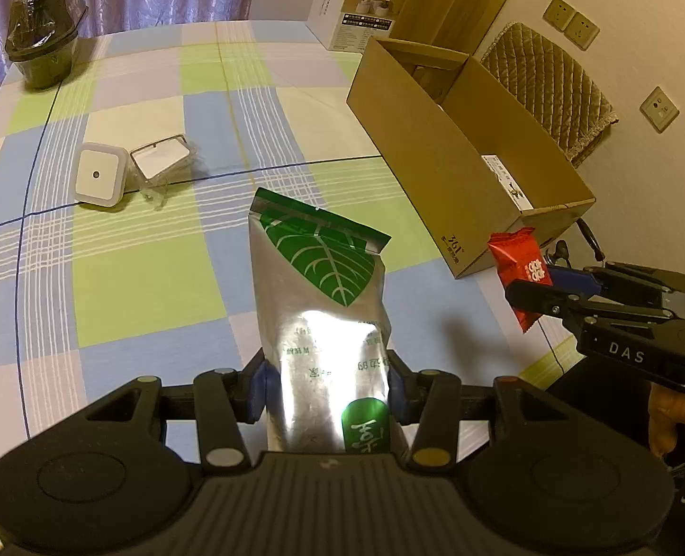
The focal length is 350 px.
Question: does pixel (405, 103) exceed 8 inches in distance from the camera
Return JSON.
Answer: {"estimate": true}

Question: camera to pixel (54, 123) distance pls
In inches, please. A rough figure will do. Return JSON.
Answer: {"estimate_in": 13}

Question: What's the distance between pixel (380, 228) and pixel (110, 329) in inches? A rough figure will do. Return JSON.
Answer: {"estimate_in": 12}

